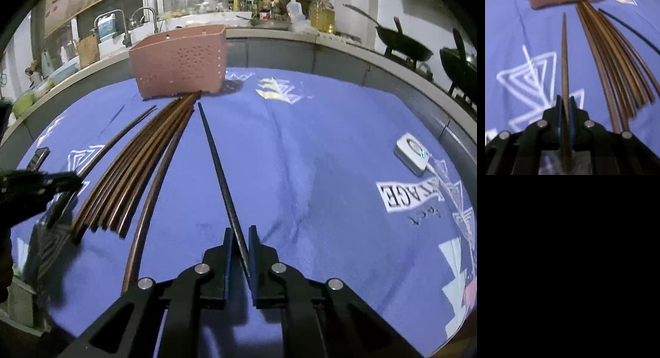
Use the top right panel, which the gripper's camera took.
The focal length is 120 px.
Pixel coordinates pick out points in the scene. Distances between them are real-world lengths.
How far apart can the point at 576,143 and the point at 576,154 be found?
5.2cm

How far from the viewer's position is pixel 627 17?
20.5 cm

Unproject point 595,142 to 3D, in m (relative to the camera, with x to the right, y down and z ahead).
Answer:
(0.014, 0.033, 0.066)

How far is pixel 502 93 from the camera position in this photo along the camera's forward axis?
4.88 inches

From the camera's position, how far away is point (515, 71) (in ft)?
0.448

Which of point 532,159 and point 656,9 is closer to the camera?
point 532,159

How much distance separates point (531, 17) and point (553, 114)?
184 mm

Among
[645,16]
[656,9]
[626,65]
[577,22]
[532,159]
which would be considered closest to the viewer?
[532,159]

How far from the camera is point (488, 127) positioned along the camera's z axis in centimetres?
10.8

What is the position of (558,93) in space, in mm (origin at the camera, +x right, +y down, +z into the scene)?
(-15, 7, 132)

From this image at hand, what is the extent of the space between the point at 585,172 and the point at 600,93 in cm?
9.0

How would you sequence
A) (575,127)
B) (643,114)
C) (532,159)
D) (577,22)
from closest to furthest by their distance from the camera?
(532,159), (575,127), (643,114), (577,22)

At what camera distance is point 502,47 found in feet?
0.497

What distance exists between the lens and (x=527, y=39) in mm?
160

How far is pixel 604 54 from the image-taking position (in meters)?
0.156

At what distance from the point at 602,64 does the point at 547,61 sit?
0.233ft

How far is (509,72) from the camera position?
0.136m

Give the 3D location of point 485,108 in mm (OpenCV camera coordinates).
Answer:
(-100, 29, 115)

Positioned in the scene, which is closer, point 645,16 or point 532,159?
point 532,159

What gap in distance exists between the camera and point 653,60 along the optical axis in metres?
0.163

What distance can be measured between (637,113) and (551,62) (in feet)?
0.407

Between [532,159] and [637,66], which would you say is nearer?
[532,159]

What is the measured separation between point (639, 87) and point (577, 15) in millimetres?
159
